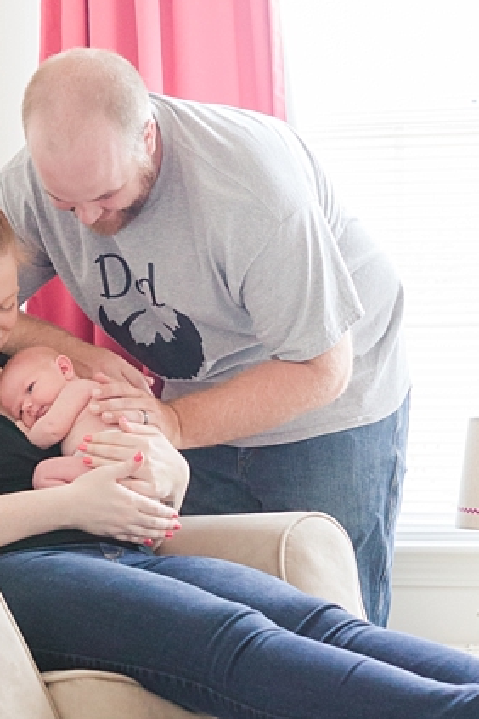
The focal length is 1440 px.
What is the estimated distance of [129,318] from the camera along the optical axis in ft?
8.33

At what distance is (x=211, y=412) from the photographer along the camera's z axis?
2.41 metres

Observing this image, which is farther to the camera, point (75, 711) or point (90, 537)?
point (90, 537)

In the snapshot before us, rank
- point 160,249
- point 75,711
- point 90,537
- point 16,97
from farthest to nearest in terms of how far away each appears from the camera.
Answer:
1. point 16,97
2. point 160,249
3. point 90,537
4. point 75,711

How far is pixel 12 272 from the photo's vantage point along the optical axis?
6.97 ft

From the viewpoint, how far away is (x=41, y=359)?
222 centimetres

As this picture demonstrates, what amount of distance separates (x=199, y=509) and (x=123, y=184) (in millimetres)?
707

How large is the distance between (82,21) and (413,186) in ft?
2.68

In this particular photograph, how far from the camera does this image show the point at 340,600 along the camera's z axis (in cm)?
221

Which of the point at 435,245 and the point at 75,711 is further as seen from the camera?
the point at 435,245

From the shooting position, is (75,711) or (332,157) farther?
(332,157)

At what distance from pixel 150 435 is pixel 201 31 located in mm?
1149

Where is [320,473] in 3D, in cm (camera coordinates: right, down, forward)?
(14, 21, 260)

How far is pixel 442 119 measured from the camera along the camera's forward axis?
3222 mm

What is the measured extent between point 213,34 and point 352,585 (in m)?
1.28

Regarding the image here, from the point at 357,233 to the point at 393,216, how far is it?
53 cm

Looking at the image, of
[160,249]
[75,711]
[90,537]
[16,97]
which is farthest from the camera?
[16,97]

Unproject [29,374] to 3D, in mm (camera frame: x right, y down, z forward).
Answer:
(-323, 24, 2197)

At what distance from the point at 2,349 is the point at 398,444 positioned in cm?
78

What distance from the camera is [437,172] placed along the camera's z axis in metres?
3.23

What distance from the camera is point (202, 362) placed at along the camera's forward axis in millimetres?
2543

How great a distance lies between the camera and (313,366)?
7.93 ft

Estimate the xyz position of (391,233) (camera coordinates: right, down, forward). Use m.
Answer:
(0.34, -0.28, 3.23)
